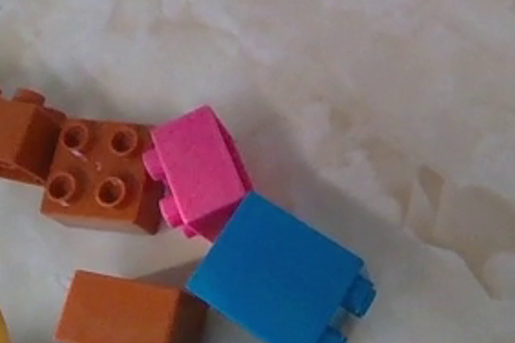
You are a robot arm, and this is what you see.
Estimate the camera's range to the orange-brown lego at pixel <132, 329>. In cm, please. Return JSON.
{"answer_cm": 19.1}
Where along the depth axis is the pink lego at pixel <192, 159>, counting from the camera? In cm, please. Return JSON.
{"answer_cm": 21.0}
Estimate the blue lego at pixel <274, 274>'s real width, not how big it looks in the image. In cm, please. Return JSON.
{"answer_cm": 4.0}
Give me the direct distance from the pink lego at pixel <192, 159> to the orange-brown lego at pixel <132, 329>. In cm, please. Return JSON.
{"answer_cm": 4.9}
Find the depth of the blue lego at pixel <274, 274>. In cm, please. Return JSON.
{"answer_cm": 19.4}
